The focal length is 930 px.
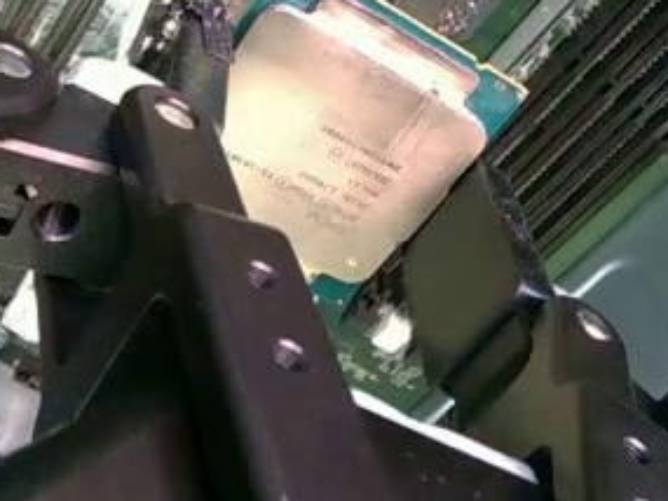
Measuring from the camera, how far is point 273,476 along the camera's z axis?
68mm

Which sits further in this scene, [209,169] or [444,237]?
[444,237]

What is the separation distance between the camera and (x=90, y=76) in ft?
0.398

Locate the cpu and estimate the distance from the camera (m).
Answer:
[357,136], 0.151 m

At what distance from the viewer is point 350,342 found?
0.851 ft

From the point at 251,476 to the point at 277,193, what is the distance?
0.093 metres

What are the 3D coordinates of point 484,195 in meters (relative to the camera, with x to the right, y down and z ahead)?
(0.024, -0.009, 0.151)

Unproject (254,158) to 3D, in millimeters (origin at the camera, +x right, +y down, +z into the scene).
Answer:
(-13, -15, 154)

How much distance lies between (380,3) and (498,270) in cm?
4.5

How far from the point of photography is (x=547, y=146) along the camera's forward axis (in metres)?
0.220

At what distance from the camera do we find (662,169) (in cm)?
22.8

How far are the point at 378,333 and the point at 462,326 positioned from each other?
9.4cm

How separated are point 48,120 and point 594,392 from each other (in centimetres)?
7.0

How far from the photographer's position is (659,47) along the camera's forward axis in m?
0.205

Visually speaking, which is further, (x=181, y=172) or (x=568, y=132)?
(x=568, y=132)

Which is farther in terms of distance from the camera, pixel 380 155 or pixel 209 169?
pixel 380 155

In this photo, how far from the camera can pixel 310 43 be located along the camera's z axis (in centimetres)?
14.0

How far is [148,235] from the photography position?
96 mm
